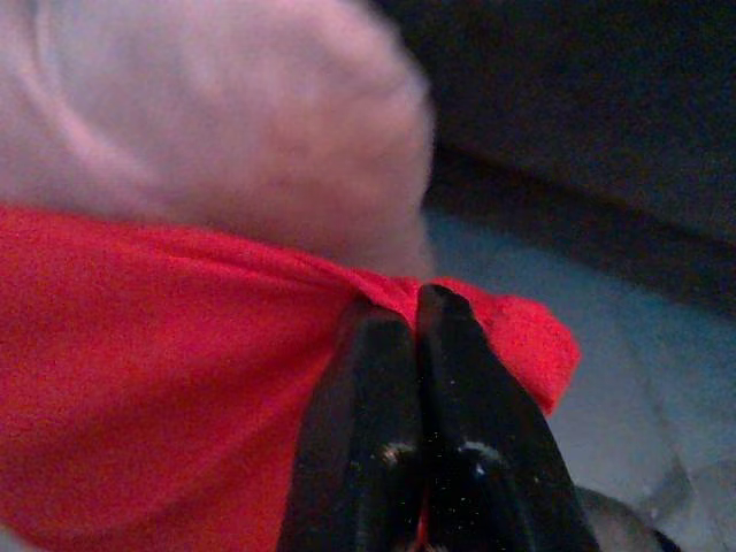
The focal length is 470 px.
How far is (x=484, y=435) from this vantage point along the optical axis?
58 mm

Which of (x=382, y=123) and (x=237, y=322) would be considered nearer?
(x=237, y=322)

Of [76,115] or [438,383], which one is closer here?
[438,383]

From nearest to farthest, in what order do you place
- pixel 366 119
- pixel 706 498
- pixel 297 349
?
pixel 297 349, pixel 366 119, pixel 706 498

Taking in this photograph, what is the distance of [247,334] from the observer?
106mm

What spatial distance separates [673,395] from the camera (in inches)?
16.02

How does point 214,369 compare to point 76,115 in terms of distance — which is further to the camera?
point 76,115

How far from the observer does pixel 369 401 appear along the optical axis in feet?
0.20

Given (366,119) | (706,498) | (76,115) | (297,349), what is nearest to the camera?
(297,349)

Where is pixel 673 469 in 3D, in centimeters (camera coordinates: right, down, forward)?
(25.7, 16.8, 39.5)

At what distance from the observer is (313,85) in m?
0.12

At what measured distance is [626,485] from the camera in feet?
1.29

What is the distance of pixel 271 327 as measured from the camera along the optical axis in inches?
4.09

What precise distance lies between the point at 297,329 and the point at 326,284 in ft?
0.04

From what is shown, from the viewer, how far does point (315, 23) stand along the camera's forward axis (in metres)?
0.11

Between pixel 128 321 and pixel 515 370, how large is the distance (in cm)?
9.2

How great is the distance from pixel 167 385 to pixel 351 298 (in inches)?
2.11

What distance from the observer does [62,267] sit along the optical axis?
0.12 metres

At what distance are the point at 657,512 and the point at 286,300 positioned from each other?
43.2 cm

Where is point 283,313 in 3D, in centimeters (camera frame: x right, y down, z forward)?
(-2.0, 0.9, 10.3)

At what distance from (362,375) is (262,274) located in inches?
1.92

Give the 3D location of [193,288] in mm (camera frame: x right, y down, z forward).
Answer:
(-41, 3, 108)

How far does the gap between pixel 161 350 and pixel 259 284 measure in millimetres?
31
